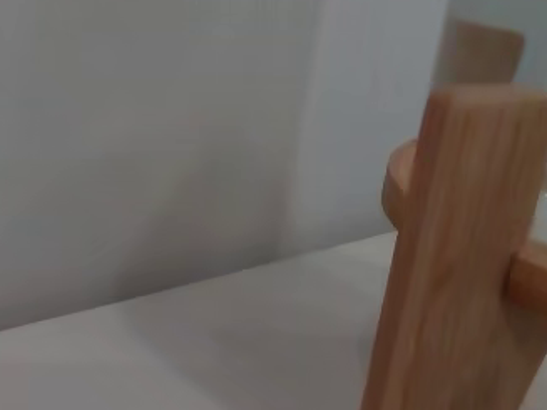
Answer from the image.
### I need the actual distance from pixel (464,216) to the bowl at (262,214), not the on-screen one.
I can't see the bowl here.

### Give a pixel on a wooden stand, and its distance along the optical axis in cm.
(439,340), 26.1 cm

